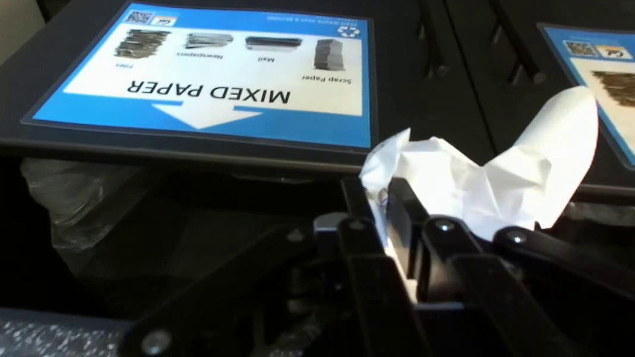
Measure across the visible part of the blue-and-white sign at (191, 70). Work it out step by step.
Real size ≈ 27.4 cm
Edges: (80, 62), (369, 83)
Size in pixels = √((369 - 80)² + (83 - 62)²) = 290 px
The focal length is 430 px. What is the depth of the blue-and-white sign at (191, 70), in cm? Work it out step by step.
Distance from the camera = focal length · real size / size in pixels = 430 · 27.4 / 290 = 40.6 cm
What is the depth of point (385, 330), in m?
0.078
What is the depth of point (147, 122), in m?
0.354
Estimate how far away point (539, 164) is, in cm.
15.9
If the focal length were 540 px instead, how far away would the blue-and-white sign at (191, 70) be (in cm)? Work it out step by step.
Distance from the camera = focal length · real size / size in pixels = 540 · 27.4 / 290 = 51.0 cm
